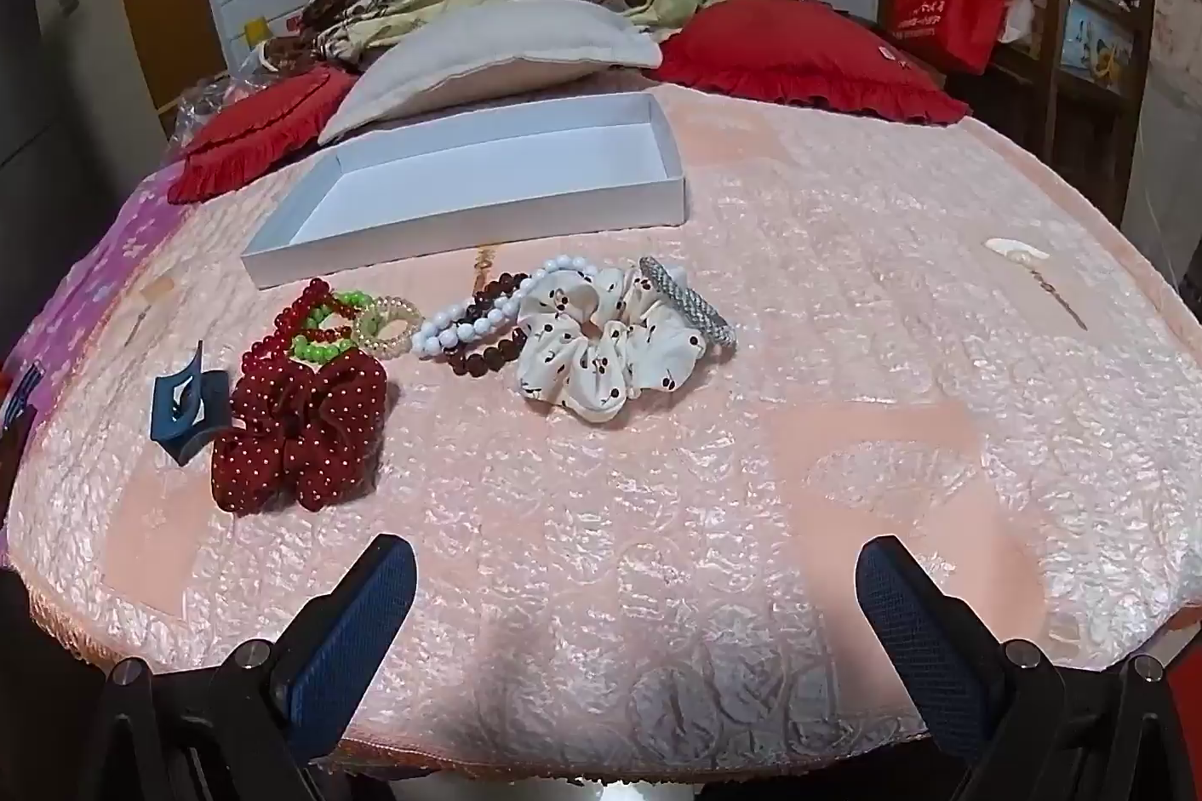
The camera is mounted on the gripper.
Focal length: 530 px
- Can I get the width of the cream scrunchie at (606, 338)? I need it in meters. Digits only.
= 0.080
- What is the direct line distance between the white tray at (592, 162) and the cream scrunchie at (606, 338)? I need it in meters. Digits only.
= 0.250
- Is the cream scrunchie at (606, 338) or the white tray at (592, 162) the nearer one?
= cream scrunchie
